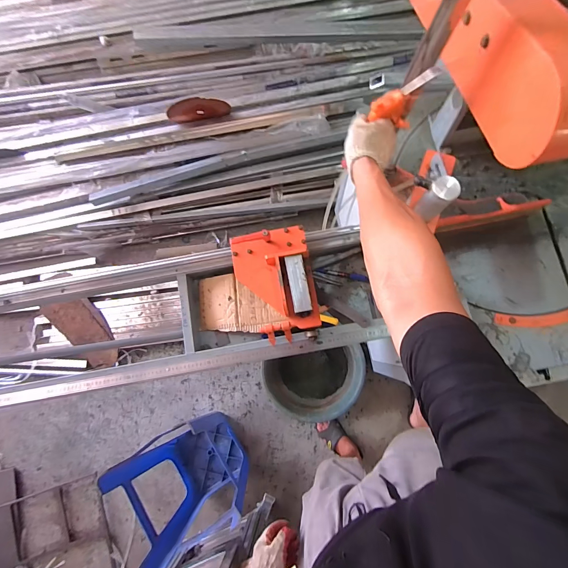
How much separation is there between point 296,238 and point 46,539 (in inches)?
60.37

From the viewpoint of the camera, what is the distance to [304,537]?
0.644 metres

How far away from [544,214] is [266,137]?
3.366 feet

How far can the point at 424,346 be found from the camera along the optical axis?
0.271 meters

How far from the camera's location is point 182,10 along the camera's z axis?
4.703 ft

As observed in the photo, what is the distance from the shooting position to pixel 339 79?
1382 millimetres

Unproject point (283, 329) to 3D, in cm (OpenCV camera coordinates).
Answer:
(0.0, 10.4, 73.2)

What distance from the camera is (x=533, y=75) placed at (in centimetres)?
37.9

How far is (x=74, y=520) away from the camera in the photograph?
1267 millimetres

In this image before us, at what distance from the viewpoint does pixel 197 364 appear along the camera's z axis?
0.781 meters

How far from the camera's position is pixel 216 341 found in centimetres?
83.2

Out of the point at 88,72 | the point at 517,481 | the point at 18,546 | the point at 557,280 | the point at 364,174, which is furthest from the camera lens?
the point at 88,72

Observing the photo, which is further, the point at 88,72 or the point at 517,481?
the point at 88,72

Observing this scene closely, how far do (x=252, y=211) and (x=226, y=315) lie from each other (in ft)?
2.584

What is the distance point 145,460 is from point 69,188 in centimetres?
117.3

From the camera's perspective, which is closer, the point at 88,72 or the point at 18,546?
the point at 18,546

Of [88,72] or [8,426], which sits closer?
[8,426]

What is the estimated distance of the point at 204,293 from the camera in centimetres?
85.0

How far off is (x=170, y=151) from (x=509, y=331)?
1.404 metres

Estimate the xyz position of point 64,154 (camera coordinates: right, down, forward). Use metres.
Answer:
(-0.973, -0.575, 1.465)

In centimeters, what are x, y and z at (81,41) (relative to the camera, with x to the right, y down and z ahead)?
(-90.8, -109.0, 148.9)

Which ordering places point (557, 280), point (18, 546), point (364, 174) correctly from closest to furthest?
point (364, 174) < point (557, 280) < point (18, 546)

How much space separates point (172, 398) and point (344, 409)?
730 mm
